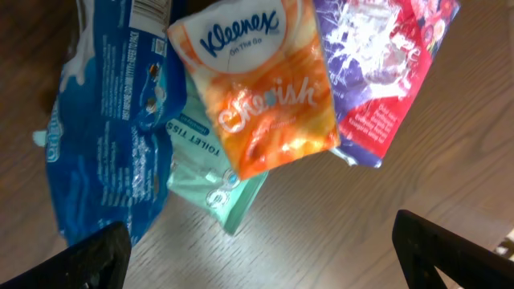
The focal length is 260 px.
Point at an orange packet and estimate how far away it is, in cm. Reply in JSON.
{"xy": [246, 45], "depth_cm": 10.9}
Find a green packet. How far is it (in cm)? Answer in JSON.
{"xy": [204, 181], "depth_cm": 16.2}
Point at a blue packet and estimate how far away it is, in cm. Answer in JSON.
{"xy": [122, 95], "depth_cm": 11.6}
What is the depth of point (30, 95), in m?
0.14
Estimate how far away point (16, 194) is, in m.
0.15
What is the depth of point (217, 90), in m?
0.12
